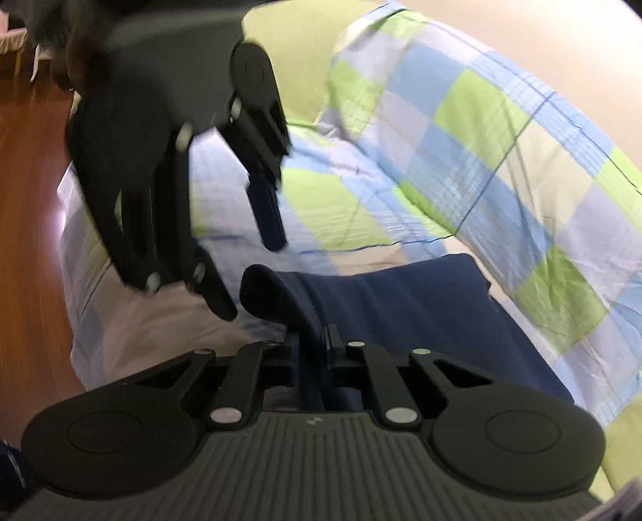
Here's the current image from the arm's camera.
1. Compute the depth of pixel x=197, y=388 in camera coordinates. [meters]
about 0.069 m
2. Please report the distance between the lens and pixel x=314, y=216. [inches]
about 14.1 in
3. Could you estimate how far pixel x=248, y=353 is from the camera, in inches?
about 3.5 in
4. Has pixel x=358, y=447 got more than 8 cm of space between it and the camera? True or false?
false
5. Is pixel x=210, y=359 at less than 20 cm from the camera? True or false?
true
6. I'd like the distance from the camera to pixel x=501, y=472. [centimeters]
about 3.8 cm
